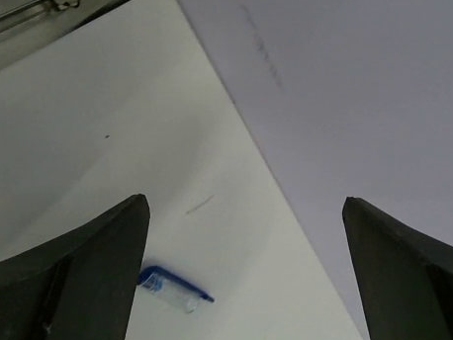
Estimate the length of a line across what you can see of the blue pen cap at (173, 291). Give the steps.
True size ≈ 1.4 cm
Opposite edges: (167, 302), (182, 278)
Apparent size = √((182 - 167)² + (302 - 278)²) = 28 px
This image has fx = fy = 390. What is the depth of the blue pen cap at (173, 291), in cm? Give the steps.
Depth = focal length · true size / apparent size = 390 · 1.4 / 28 = 19.5 cm
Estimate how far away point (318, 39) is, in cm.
18.2
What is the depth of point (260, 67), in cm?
21.2
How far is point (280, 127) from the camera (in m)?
0.233
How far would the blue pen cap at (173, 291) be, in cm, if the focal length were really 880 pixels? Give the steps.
Depth = focal length · true size / apparent size = 880 · 1.4 / 28 = 44.0 cm
